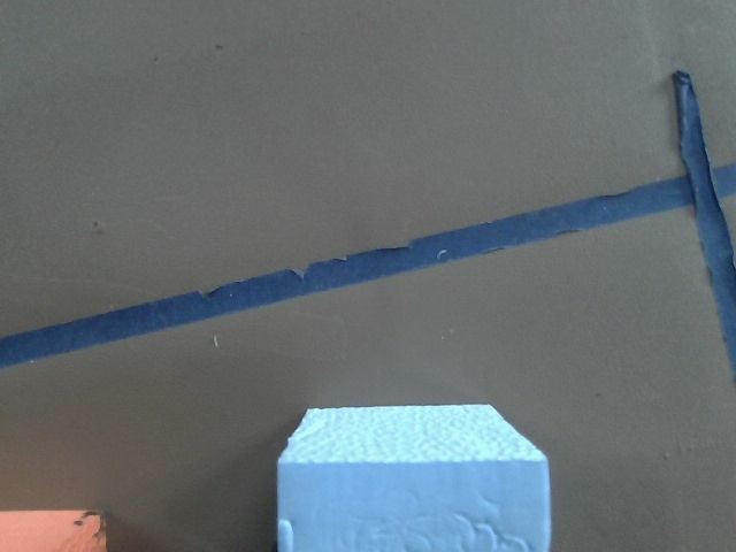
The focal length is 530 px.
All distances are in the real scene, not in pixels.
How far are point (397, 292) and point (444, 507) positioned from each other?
74mm

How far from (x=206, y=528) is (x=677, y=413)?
0.16m

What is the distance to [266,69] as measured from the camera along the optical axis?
17.6 centimetres

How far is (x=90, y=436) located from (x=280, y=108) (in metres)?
0.12

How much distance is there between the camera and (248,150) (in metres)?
0.18

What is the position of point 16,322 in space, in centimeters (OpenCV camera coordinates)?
(-11.6, 1.4, 17.6)

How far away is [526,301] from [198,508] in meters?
0.13

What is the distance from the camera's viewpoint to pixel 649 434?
0.17 m

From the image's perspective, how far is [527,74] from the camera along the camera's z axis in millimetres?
175

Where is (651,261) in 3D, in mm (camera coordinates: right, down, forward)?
(92, -6, 174)

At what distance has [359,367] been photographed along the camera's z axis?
175 millimetres

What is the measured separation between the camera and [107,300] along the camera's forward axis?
0.18 metres

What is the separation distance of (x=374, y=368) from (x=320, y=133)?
0.259 feet

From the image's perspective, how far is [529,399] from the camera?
0.572 ft

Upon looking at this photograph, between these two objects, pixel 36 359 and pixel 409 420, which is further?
pixel 36 359

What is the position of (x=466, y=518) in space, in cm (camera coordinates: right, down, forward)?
(2.1, 5.2, 11.6)

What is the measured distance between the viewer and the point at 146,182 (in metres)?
0.18

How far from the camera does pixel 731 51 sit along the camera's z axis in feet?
0.57

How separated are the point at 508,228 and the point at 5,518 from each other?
0.19m

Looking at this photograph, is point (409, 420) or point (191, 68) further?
point (191, 68)
